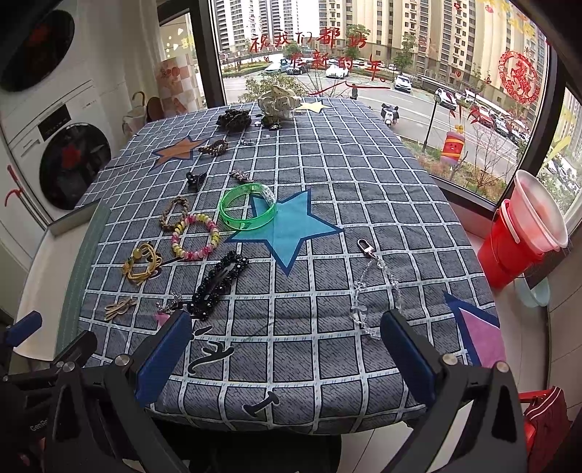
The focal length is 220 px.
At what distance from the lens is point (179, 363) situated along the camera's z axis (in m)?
0.173

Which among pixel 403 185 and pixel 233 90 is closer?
pixel 403 185

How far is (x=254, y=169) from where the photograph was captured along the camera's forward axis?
34.7 cm

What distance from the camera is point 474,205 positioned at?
819mm

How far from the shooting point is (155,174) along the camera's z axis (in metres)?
0.379

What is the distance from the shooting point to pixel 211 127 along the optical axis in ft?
1.628

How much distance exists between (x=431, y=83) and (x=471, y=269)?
0.909 m

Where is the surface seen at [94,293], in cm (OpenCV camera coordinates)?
(-26.2, 6.1, 22.0)

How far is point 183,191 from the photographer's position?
0.329m

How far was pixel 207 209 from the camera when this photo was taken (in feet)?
0.972

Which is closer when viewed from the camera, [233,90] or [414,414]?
[414,414]

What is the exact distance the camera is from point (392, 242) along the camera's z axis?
0.246 m

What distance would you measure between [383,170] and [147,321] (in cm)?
40.2

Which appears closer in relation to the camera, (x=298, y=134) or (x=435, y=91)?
(x=298, y=134)

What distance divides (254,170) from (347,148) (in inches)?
7.09

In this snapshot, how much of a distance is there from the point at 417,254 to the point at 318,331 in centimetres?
14.9

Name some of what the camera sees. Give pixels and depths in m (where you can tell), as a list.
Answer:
- black beaded clip (219, 279): 0.221 m
- green bangle (247, 212)
- clear bead chain (375, 287)
- pink-yellow bead bracelet (195, 237)

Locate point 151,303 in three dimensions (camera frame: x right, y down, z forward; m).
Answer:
(-0.147, 0.061, 0.211)
